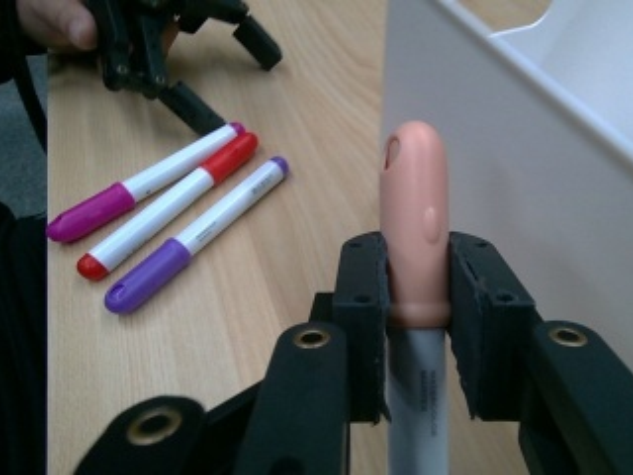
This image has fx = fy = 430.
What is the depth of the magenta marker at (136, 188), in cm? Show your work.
Real size ≈ 13.3 cm
Opposite edges: (50, 236), (244, 129)
Apparent size = √((244 − 50)² + (236 − 129)²) = 222 px
Distance from the camera = focal length × real size / apparent size = 430 × 13.3 / 222 = 25.8 cm
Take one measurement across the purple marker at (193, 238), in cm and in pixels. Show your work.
Real size ≈ 13.2 cm
Opposite edges: (109, 309), (285, 162)
Apparent size = √((285 − 109)² + (309 − 162)²) = 229 px
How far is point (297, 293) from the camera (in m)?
0.239
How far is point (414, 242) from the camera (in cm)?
10.2
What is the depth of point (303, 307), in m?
0.234
